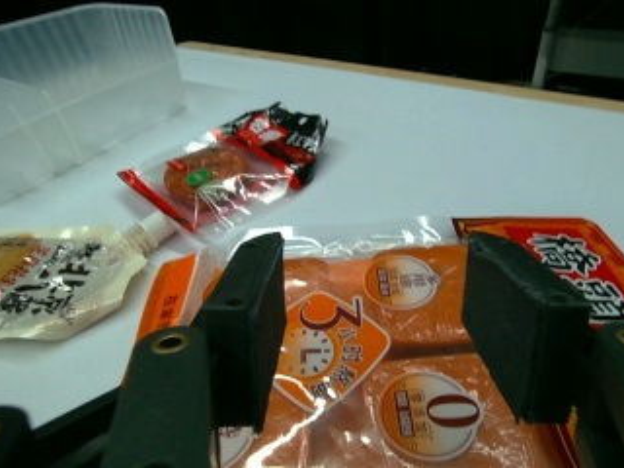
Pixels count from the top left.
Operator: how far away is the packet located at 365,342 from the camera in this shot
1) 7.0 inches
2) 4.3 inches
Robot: 1)
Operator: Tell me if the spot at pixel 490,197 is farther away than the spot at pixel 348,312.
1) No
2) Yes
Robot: 2)
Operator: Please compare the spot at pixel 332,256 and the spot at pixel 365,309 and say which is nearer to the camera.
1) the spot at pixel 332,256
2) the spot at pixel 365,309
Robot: 2)
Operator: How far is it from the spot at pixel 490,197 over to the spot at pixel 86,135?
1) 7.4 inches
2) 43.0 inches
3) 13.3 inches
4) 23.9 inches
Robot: 3)
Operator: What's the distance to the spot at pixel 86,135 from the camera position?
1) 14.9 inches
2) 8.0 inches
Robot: 1)
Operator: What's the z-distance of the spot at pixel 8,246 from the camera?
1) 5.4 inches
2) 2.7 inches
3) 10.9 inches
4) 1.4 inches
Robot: 3)
